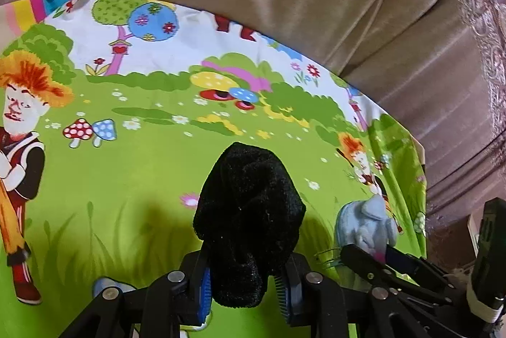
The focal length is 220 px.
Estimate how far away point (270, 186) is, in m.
0.094
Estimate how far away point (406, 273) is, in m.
0.156
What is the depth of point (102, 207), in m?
0.169
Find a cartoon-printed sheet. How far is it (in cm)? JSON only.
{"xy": [120, 187], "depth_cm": 18.7}
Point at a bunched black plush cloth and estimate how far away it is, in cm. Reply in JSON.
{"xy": [247, 212], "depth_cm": 9.5}
